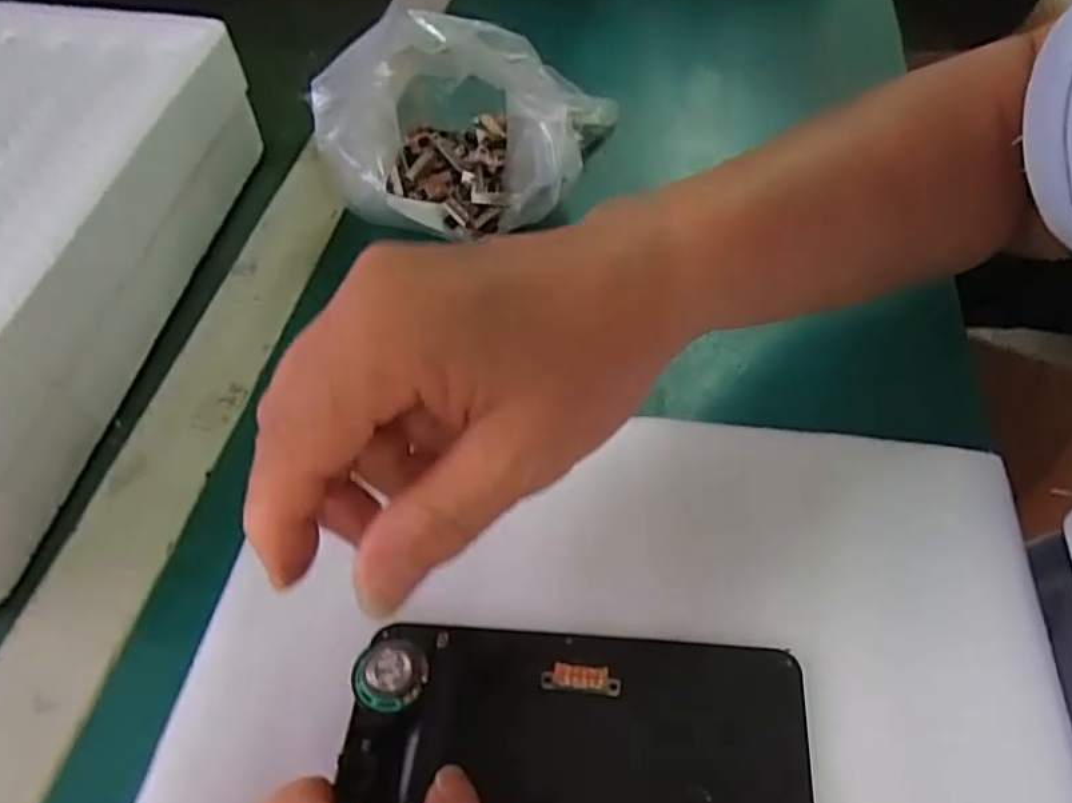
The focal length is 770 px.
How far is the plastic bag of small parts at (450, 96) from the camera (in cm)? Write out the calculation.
Edge pixels: (313, 119), (617, 119)
True size ≈ 14.1 cm
Apparent size = 617 − 313 = 304 px
Depth = focal length × true size / apparent size = 770 × 14.1 / 304 = 35.7 cm
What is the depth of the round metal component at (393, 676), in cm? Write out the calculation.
Edge pixels: (351, 676), (427, 676)
True size ≈ 2.1 cm
Apparent size = 427 − 351 = 76 px
Depth = focal length × true size / apparent size = 770 × 2.1 / 76 = 21.3 cm
